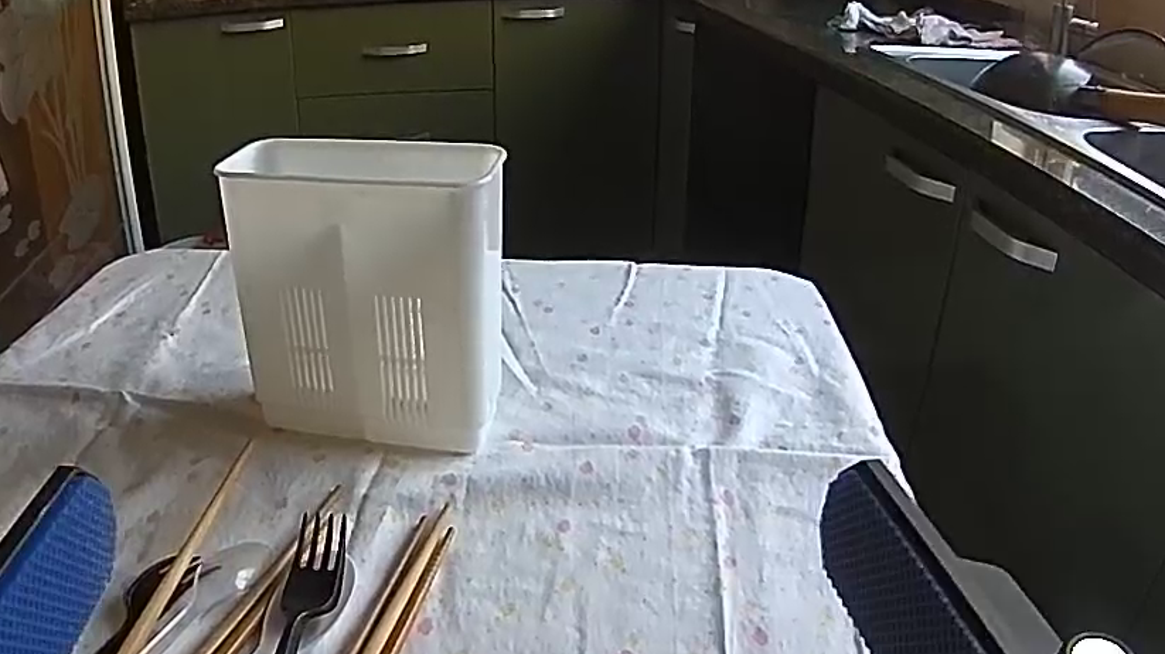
Question: For a 8 centimetres opening, is the white slotted plastic utensil caddy narrow enough?
Answer: no

Question: What's the camera depth reading for the white slotted plastic utensil caddy?
Answer: ~42.6 centimetres

Question: So how far away from us is the black fork in this picture?
Answer: ~37.2 centimetres

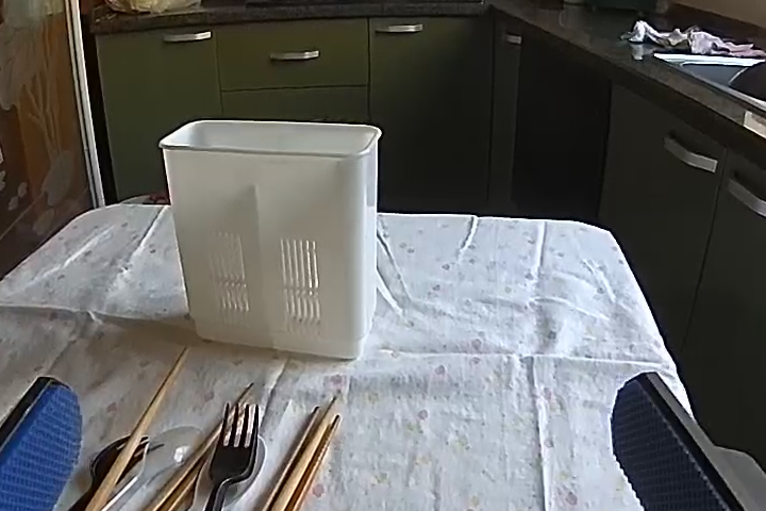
Question: What's the camera depth reading for the white slotted plastic utensil caddy?
Answer: ~42.3 centimetres

Question: So how far away from us is the black fork @ (x=234, y=458) in this picture?
Answer: ~35.5 centimetres

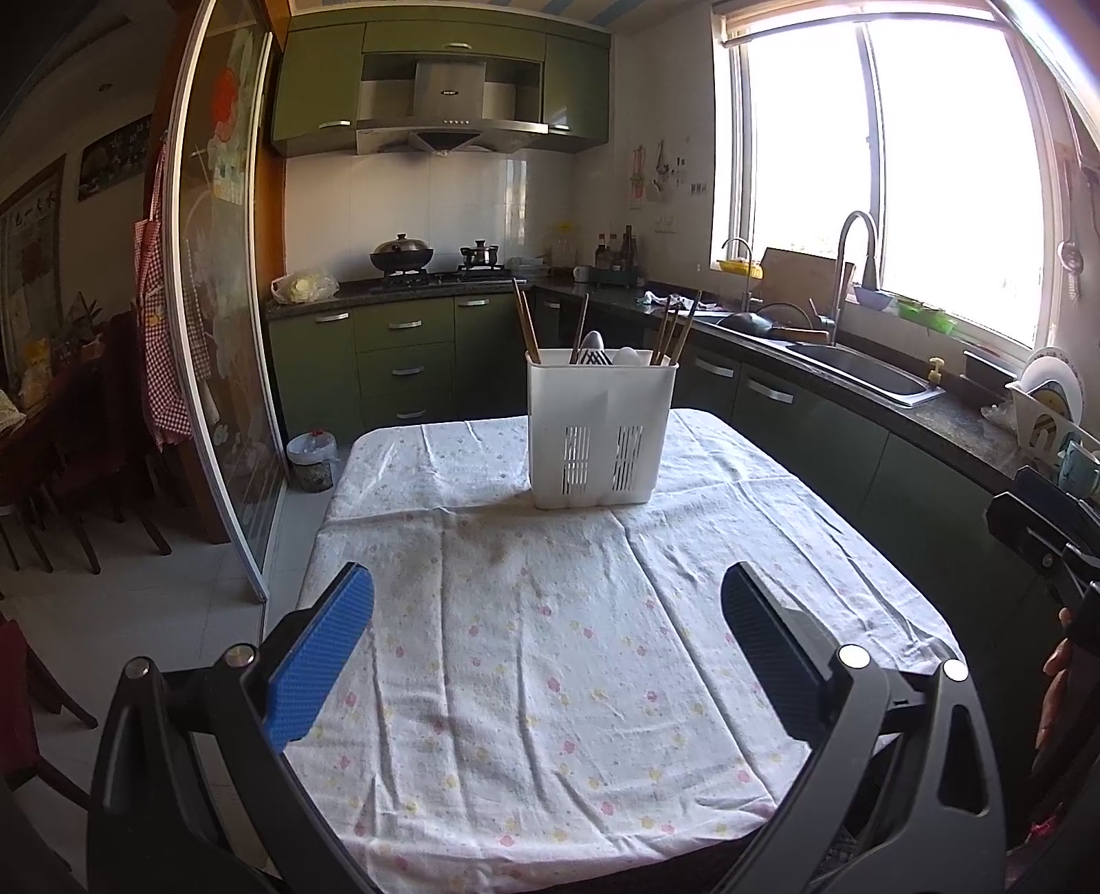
Question: What's the camera depth reading for the white slotted plastic utensil caddy @ (x=597, y=423)?
Answer: ~40.3 centimetres

Question: So how far away from us is the white flowered cloth in this picture?
Answer: ~24.2 centimetres

